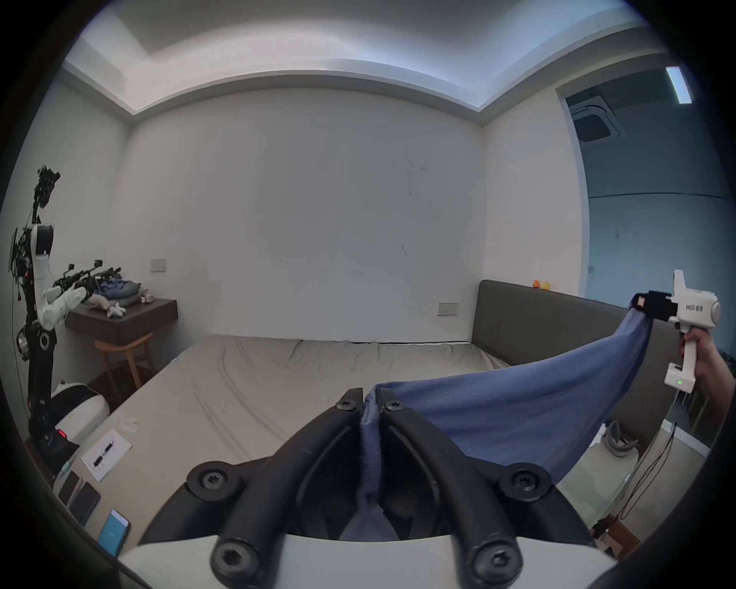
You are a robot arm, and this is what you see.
Measured from the camera, the surface at [302, 266] is 1.3 m away.
The surface at [491, 292] has a depth from the camera of 1.4 m.
Along the camera's viewing axis, the surface at [379, 197] is 1.3 m out.
For the surface at [277, 235] versus the surface at [368, 329], the deeper object is the surface at [368, 329].
By my estimate, the surface at [364, 158] is 1.3 m from the camera.
By my estimate, the surface at [463, 351] is 1.4 m from the camera.
